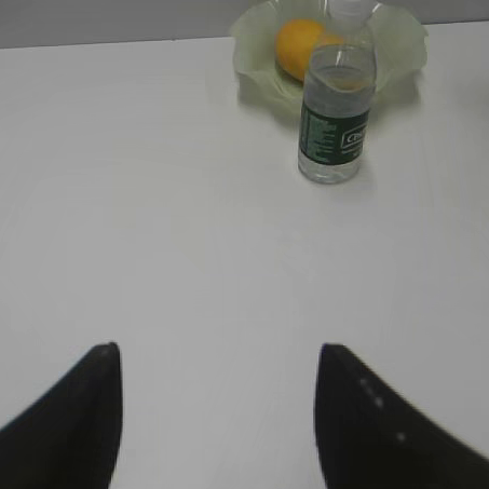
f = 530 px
Before approaching the bottle seen at (340, 76), how far must I move horizontally and vertically to be lined up?
right 104 mm; up 43 mm
How far away does the bottle seen at (340, 76) sit from the point where this was shot?
426 mm
